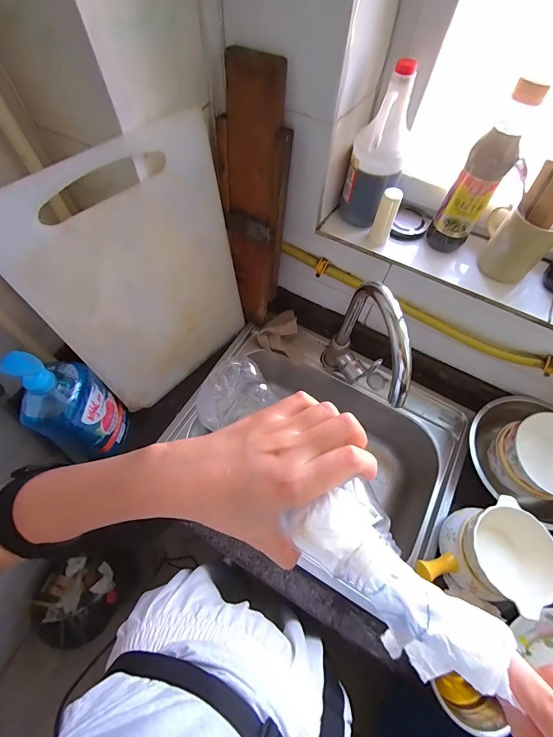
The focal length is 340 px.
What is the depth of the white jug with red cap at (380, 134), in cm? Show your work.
Edges: (401, 57), (360, 228)
True size ≈ 27.6 cm
Apparent size = √((401 − 360)² + (228 − 57)²) = 176 px
Distance from the camera = focal length × true size ÷ apparent size = 340 × 27.6 ÷ 176 = 53.3 cm
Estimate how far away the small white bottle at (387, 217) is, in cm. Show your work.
Edges: (396, 187), (374, 247)
True size ≈ 10.6 cm
Apparent size = √((396 − 374)² + (247 − 187)²) = 64 px
Distance from the camera = focal length × true size ÷ apparent size = 340 × 10.6 ÷ 64 = 56.3 cm
